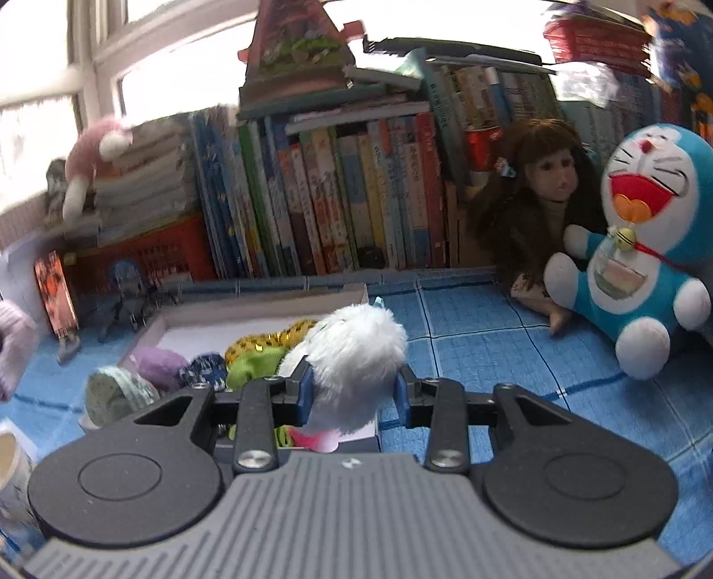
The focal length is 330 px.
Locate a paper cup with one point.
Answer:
[11,468]

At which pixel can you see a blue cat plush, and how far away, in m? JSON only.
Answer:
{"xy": [637, 249], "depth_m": 0.227}

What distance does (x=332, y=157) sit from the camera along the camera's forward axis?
0.458 m

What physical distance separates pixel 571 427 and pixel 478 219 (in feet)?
1.216

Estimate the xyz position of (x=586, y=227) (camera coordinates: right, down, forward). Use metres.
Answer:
(0.290, -0.072, 0.337)

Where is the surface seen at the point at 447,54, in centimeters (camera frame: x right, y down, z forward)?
(13.9, -34.4, 39.6)

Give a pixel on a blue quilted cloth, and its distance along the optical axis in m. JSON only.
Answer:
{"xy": [513, 356], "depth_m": 0.299}

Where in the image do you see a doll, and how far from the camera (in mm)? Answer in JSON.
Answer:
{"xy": [539, 191], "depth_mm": 337}

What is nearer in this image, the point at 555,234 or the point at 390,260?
the point at 555,234

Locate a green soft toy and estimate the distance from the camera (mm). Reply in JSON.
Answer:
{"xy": [250, 370], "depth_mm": 240}

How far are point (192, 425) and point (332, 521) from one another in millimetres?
42

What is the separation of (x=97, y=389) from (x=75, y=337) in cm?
33.4

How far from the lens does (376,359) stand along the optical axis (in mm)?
124

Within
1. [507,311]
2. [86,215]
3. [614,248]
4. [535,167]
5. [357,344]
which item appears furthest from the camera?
[86,215]

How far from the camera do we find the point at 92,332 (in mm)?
455

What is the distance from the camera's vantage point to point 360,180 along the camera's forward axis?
0.481 meters

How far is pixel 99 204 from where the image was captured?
0.430 meters

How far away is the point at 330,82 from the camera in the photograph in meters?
0.414

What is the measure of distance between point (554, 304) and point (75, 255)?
758 millimetres

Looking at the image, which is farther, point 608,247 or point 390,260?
point 390,260

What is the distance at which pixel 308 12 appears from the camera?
1.318 ft

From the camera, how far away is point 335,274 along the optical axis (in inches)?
20.05

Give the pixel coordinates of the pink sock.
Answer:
(14,348)
